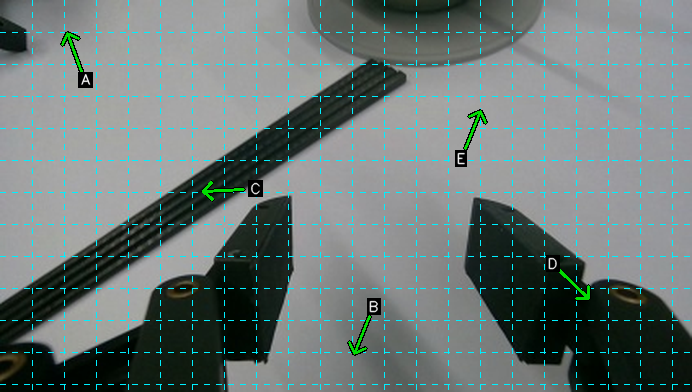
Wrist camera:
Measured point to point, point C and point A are 20.3 cm apart.
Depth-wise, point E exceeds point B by 5.4 cm.
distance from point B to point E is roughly 13.6 cm
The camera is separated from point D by 6.6 cm.
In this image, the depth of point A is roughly 26.3 cm.
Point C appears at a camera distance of 17.5 cm.
